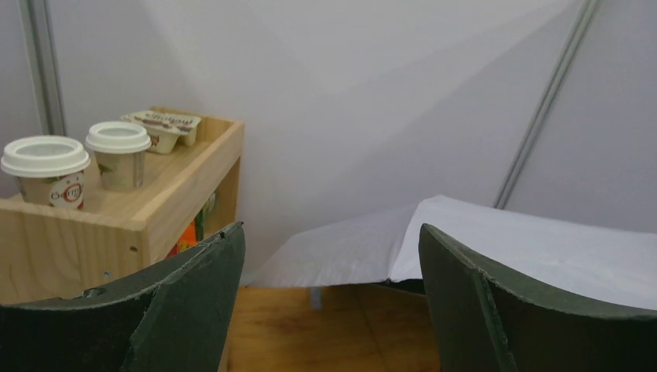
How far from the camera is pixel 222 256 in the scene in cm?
11.7

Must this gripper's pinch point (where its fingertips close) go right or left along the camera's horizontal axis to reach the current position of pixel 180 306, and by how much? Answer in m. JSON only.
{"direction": "left", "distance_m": 0.038}

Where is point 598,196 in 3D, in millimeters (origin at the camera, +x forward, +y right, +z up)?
(840, 670, -18)

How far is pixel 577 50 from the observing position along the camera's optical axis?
35.75 inches

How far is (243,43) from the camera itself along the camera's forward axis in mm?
691

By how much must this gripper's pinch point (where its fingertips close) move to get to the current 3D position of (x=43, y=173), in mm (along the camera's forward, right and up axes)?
(171, -281, 32)

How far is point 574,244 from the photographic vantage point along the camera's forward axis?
41.6 centimetres

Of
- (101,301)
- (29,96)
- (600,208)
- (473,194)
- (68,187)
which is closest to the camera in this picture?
(101,301)

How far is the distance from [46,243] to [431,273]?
343 millimetres

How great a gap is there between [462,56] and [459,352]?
89.3 cm

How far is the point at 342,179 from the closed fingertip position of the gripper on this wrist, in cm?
76.0

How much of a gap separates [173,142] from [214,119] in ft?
0.365

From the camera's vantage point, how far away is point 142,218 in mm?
311

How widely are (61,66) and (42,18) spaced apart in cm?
7.9

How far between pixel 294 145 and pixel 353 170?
18.0cm

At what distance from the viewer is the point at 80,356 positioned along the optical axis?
5.6 centimetres

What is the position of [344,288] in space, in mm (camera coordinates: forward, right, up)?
(1005, 29, -299)

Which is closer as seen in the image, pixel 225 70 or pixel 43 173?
pixel 43 173

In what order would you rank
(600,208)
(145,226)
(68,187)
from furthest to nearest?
(600,208), (68,187), (145,226)

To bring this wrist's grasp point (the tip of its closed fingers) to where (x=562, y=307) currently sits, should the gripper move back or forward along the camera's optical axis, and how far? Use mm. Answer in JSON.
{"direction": "back", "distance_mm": 84}

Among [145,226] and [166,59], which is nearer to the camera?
[145,226]

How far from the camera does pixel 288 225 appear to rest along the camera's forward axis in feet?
3.021

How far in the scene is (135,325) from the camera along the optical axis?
0.066 metres

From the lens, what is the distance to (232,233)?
127 millimetres

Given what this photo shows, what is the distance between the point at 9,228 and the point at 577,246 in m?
0.602

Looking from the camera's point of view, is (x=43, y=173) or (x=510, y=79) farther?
(x=510, y=79)

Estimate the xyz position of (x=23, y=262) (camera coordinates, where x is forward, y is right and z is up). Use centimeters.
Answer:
(30.7, -28.8, -6.8)
